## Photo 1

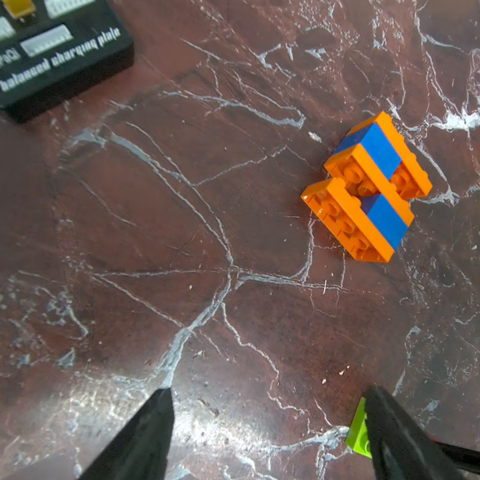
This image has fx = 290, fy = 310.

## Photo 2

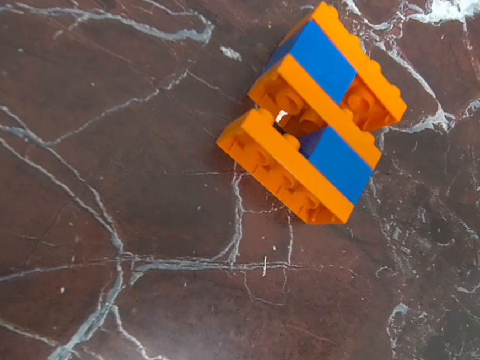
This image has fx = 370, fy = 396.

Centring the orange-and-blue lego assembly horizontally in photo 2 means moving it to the left.
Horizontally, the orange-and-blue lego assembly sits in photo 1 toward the right.
